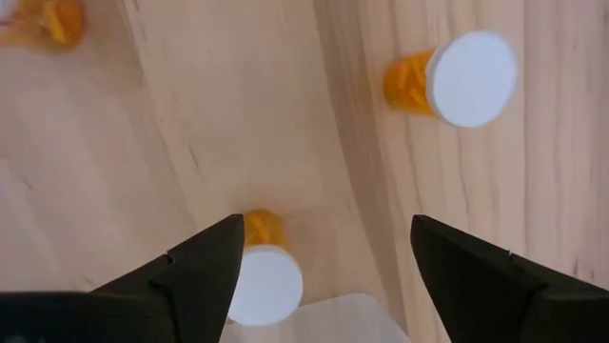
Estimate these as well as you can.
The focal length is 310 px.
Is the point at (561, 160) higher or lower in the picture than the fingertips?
Higher

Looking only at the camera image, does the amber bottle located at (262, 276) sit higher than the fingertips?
No

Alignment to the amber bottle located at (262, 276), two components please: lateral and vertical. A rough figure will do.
Left: 0.03 m, down: 0.05 m

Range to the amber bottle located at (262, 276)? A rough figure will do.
Around 0.16 m

